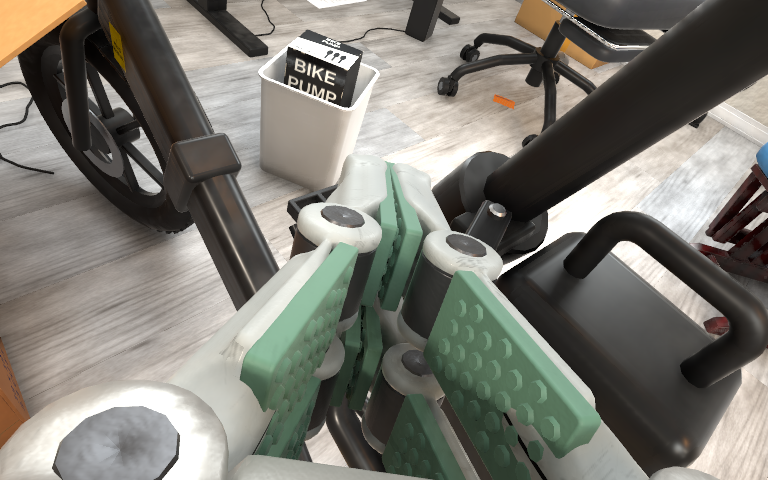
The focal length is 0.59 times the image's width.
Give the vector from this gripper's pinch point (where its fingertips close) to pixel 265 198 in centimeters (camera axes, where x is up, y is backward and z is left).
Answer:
(10.0, -92.3, 26.4)

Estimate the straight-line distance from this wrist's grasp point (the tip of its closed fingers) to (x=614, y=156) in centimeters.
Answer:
10.6

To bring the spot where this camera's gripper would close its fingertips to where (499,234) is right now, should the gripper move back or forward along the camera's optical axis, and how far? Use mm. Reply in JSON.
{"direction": "forward", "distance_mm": 61}

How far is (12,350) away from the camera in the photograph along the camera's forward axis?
2.310 feet

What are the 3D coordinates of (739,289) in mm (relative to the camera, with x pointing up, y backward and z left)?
(-17, -160, -122)

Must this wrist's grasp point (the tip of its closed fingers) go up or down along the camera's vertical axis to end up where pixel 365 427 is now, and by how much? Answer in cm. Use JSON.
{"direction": "down", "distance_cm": 3.7}

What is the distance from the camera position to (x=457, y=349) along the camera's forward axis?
78 mm

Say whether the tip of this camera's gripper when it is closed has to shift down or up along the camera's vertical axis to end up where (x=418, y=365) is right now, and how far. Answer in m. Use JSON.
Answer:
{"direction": "down", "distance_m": 0.021}

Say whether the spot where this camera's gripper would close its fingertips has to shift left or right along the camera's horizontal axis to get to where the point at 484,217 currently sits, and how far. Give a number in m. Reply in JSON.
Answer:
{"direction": "right", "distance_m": 0.047}

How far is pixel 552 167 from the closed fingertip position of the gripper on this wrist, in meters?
0.098

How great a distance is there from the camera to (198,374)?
5.1cm

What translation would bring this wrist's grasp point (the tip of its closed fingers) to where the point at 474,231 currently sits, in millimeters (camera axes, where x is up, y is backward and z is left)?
(10, -59, -41)

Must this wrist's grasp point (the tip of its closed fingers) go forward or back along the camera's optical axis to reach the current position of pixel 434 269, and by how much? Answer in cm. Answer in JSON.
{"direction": "back", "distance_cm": 4.3}

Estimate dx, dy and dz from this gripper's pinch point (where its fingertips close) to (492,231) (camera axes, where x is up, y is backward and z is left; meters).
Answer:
(0.010, -0.061, -0.049)

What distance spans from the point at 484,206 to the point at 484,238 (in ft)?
0.066

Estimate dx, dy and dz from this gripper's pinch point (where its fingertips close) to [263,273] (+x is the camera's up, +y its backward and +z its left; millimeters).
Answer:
(-30, -374, 126)

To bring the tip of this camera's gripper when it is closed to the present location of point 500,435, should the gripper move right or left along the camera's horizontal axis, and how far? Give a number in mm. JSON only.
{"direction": "right", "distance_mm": 22}

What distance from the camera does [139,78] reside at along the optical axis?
518 mm

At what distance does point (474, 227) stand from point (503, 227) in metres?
0.014
